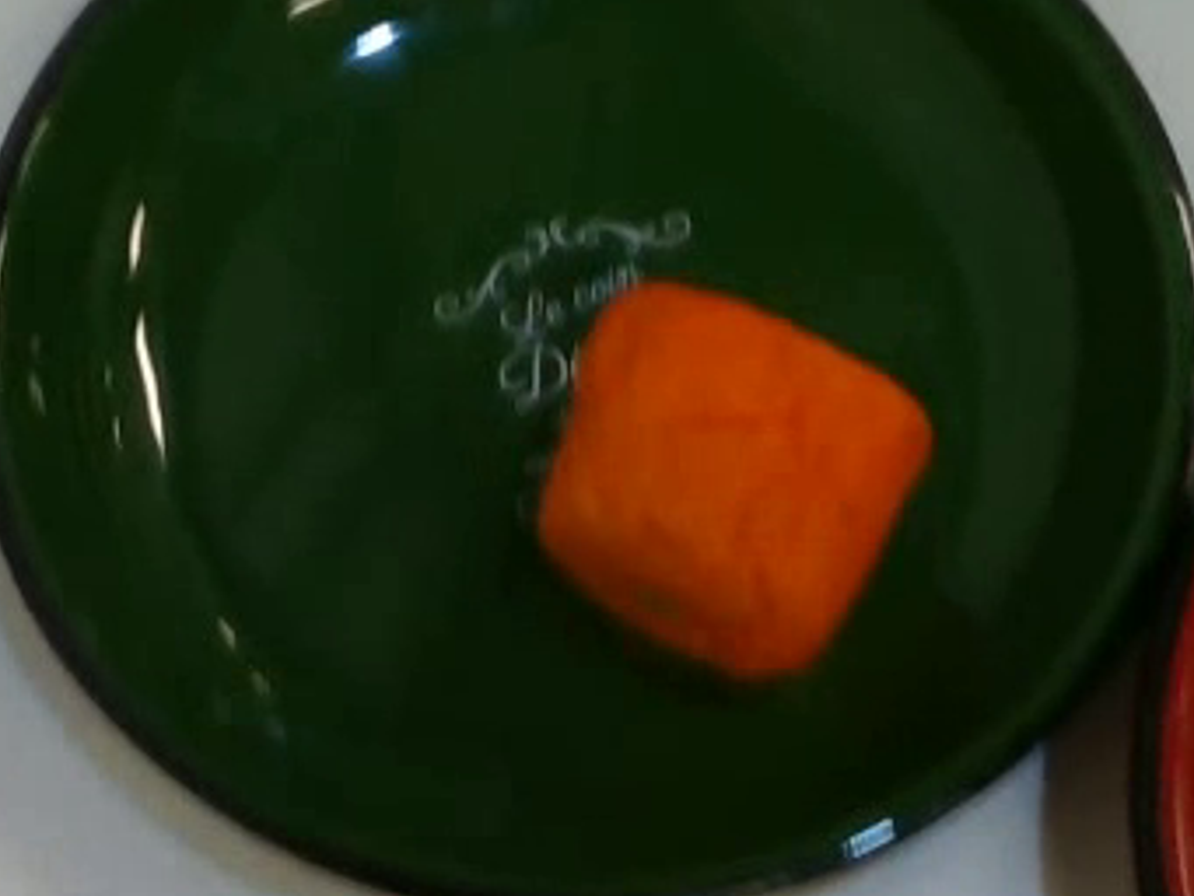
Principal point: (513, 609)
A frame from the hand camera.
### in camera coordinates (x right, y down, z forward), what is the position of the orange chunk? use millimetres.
[37, -24, 346]

